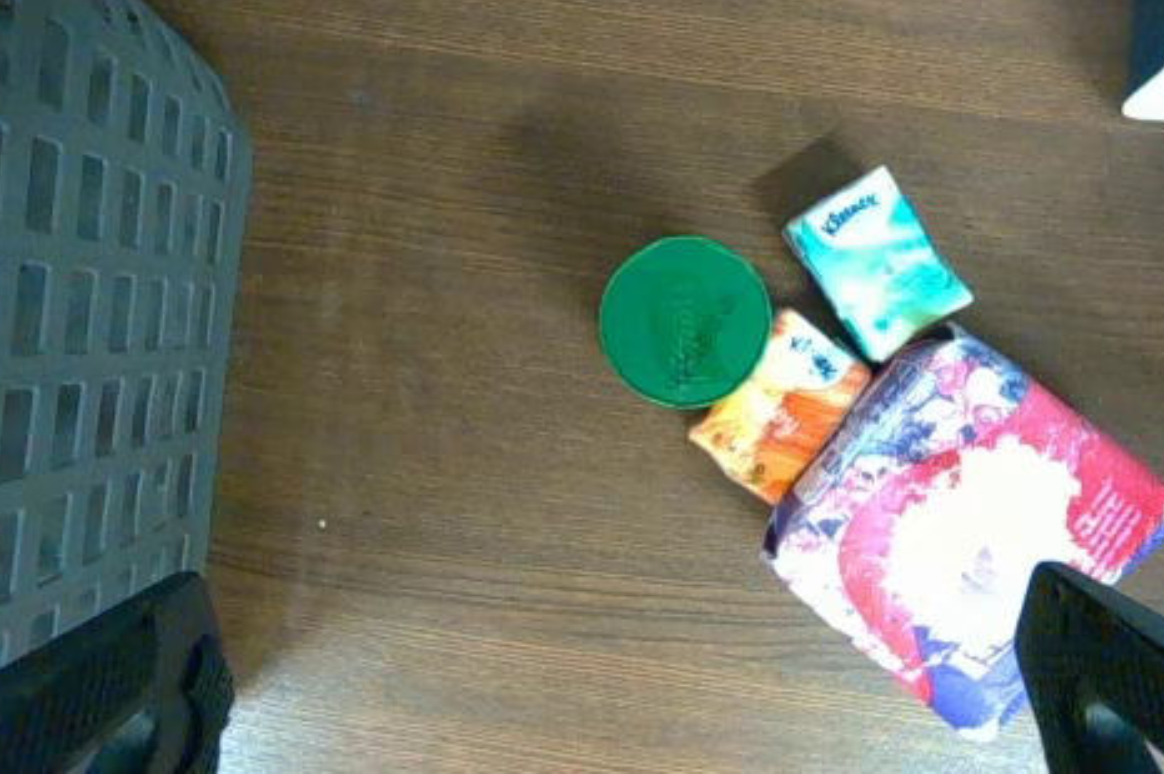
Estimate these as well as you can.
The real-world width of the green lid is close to 6.4 centimeters.
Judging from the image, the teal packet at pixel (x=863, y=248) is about 7.1 centimeters long.
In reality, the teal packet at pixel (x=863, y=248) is 5.0 centimeters wide.
